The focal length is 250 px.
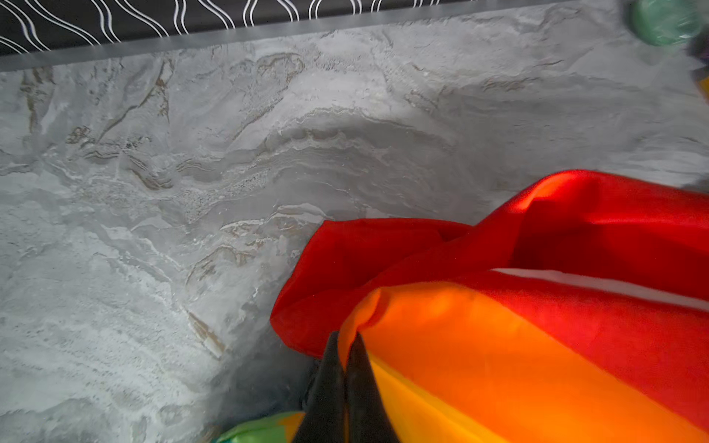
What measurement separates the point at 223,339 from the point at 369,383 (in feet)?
0.673

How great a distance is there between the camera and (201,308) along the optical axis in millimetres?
228

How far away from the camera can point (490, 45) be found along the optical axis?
298mm

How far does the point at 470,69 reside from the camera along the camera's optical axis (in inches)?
11.44

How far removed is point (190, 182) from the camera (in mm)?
252

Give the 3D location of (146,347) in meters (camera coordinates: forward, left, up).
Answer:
(0.220, 0.180, -0.116)

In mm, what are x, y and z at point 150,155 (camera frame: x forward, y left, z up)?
(256, 206, 51)

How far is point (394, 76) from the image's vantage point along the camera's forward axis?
285mm

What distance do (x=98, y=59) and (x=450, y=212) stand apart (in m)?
0.419

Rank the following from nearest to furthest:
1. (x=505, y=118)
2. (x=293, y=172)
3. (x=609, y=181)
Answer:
1. (x=609, y=181)
2. (x=293, y=172)
3. (x=505, y=118)

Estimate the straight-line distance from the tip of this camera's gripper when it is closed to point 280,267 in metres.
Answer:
0.158

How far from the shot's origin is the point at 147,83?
27.3cm

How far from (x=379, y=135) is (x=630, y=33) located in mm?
348

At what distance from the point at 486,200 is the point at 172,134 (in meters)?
0.336

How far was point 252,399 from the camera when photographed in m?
0.214

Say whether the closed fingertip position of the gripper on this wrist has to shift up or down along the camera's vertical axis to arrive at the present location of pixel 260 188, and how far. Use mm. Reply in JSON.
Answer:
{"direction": "up", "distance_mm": 70}

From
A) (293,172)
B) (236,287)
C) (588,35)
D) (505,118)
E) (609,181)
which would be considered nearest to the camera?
(609,181)

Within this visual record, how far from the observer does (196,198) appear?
0.816ft

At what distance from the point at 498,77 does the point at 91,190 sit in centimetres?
45.2

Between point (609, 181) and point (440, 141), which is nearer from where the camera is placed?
point (609, 181)

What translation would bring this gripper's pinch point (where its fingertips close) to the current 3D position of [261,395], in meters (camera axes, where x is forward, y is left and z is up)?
(0.121, 0.076, -0.102)

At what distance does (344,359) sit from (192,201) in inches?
9.37

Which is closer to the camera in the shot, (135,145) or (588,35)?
(135,145)

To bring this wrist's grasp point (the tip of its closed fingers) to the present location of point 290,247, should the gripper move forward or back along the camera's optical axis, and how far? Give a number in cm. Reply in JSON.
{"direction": "forward", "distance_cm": 14.8}

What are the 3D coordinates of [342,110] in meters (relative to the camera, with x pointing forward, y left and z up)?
(0.274, 0.007, 0.101)

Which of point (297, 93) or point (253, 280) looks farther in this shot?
point (297, 93)

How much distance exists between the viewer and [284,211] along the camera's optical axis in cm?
24.9
